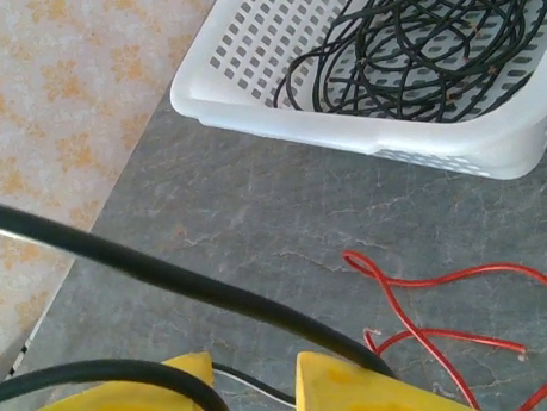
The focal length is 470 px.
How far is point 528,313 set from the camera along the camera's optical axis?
23.1 centimetres

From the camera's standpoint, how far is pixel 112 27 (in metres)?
0.613

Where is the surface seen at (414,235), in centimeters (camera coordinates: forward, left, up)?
(28.8, -8.6, -1.8)

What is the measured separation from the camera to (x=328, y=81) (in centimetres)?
37.5

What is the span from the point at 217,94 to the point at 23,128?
1.120ft

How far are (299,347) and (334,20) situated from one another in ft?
0.835

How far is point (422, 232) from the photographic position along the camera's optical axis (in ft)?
0.936

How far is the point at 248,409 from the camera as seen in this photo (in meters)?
0.306

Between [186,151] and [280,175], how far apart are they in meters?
0.151

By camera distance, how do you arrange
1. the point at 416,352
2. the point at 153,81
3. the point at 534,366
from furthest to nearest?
the point at 153,81 > the point at 416,352 > the point at 534,366

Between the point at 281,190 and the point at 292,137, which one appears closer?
the point at 292,137

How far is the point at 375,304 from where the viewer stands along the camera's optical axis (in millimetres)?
283

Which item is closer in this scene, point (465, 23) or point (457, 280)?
point (457, 280)

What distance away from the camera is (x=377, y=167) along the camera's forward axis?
32.8 centimetres

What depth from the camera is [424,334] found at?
0.838 ft

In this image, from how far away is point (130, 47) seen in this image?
24.97 inches

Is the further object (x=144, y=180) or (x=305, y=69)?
(x=144, y=180)

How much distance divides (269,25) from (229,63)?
49 millimetres

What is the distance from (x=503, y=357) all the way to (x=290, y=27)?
284 mm

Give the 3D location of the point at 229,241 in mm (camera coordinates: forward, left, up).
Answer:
(390, 37, -30)

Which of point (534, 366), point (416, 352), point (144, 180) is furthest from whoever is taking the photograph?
point (144, 180)

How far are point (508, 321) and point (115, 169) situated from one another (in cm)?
55.0

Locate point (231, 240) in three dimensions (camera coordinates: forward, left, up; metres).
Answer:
(0.389, 0.035, -0.029)
